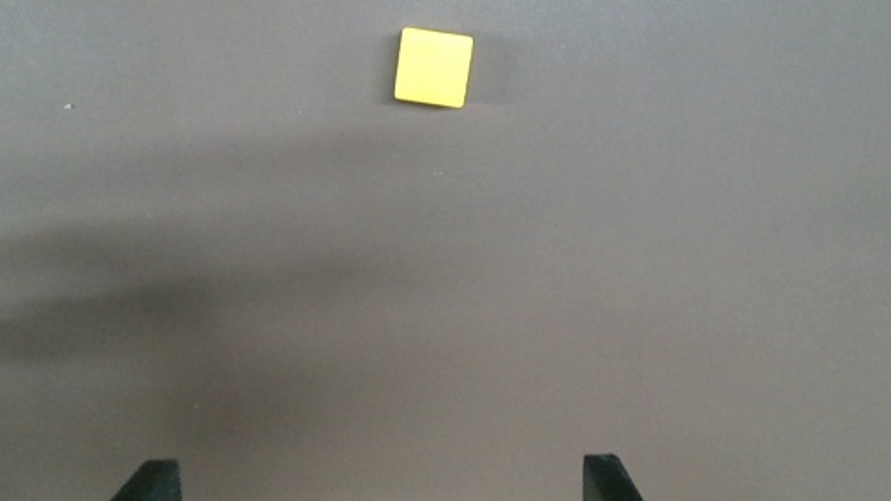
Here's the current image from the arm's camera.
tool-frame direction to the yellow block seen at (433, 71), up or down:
Up
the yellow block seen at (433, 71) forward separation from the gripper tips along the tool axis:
346 millimeters
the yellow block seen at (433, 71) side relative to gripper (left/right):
Right
